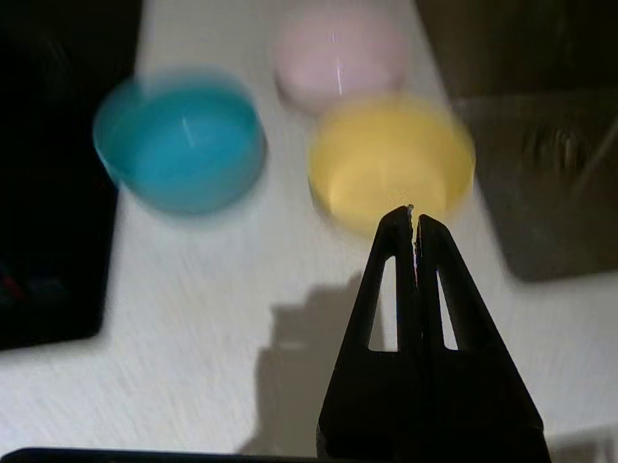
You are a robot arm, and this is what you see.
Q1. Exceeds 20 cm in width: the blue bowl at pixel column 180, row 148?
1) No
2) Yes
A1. 1

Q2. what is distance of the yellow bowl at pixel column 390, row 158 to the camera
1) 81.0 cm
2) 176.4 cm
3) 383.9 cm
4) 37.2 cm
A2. 4

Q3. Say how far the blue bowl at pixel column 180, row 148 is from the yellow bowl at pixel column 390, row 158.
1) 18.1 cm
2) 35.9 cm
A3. 1

